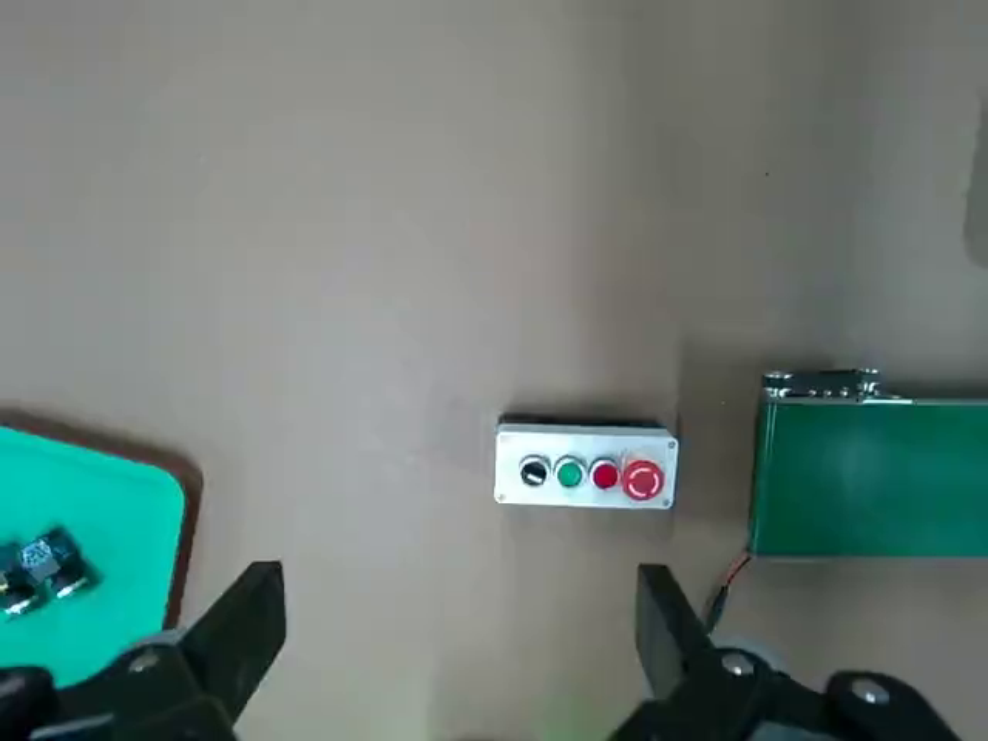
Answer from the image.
gripper lateral delta to the control box seen at x=615, y=466 - 112 millimeters to the right
jaw tips to the control box seen at x=615, y=466 forward along the tool axis - 396 millimeters
the small red button seen at x=642, y=479 lateral side vs the fingertips - right
